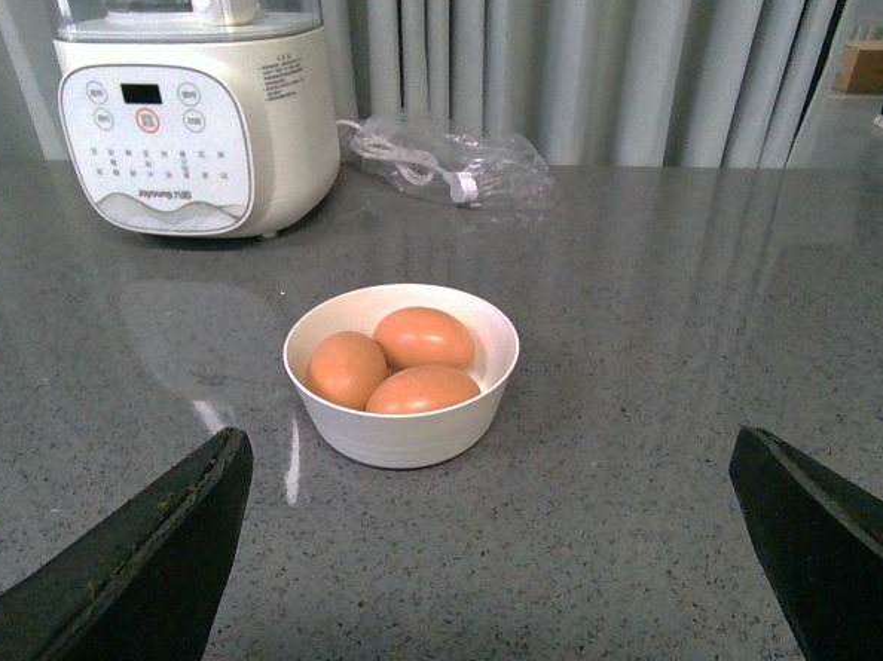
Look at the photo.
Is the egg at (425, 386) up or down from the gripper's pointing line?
down
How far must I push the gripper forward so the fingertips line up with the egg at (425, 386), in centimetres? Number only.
14.6
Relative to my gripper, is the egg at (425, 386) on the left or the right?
left
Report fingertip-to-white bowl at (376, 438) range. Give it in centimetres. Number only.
17.1
